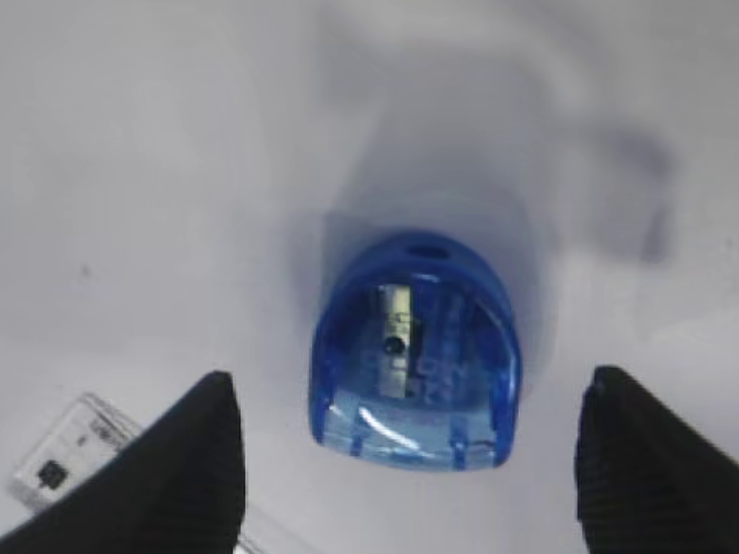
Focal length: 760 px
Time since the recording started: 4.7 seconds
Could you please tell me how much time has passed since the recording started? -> 4.7 seconds
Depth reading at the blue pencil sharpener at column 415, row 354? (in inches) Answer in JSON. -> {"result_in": 5.2}
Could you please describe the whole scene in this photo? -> A translucent blue plastic pencil sharpener rests on a pale, smooth surface, with soft shadows around it. Part of a clear, strip-like object with a small black square on it is visible at the lower left.
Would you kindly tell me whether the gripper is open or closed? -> The gripper is open.
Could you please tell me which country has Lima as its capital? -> Lima is the capital of Peru.
